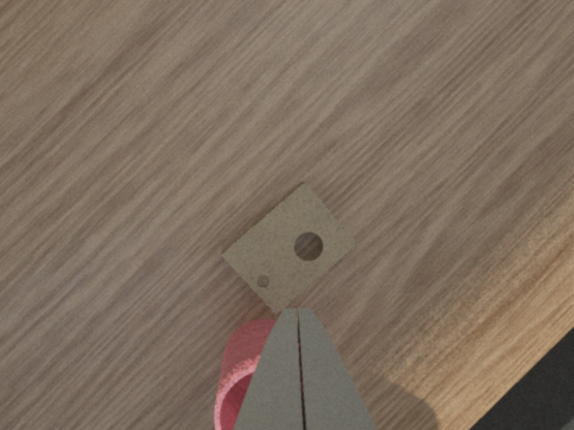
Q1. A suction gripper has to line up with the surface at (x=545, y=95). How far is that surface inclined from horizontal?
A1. 0°

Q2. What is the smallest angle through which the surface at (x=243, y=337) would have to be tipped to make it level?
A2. 88°

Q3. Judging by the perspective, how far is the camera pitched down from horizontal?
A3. 81°

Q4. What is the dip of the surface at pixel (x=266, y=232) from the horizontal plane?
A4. 0°

